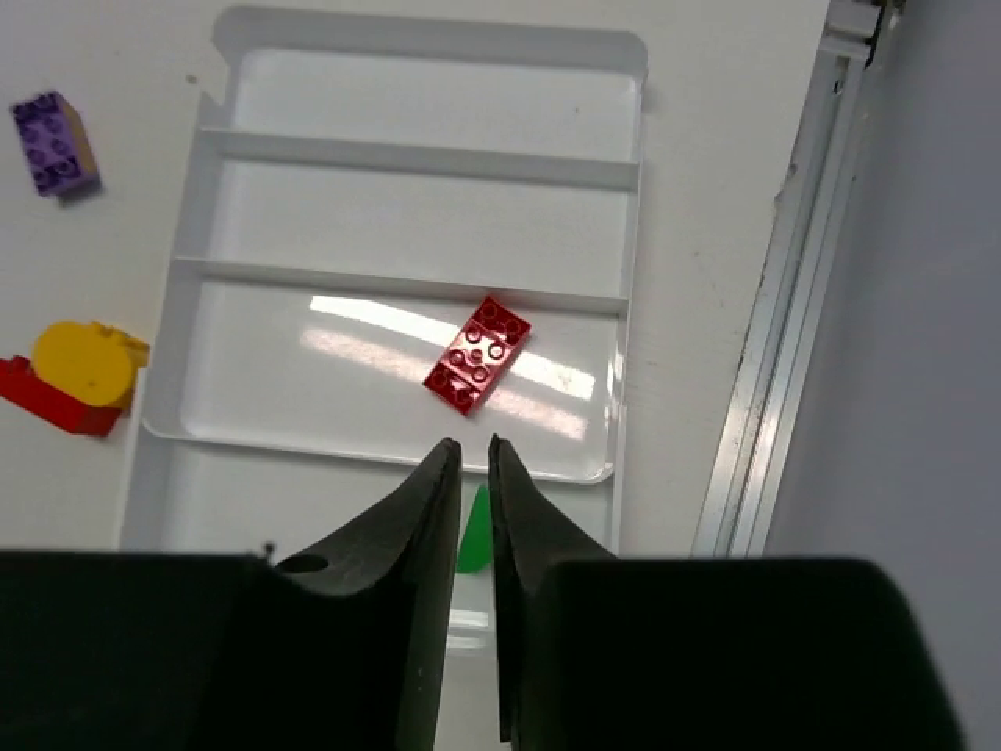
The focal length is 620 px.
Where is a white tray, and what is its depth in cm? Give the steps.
Pixel: (391, 171)
Edge pixels: (169, 276), (629, 303)
Size in pixels = sqrt((629 - 169)^2 + (303 - 276)^2) = 461 px
Real size ≈ 26.7 cm
Distance from the camera = focal length * real size / size in pixels = 620 * 26.7 / 461 = 35.9 cm
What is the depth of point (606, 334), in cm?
36.6
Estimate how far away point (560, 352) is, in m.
0.366
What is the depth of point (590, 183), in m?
0.378
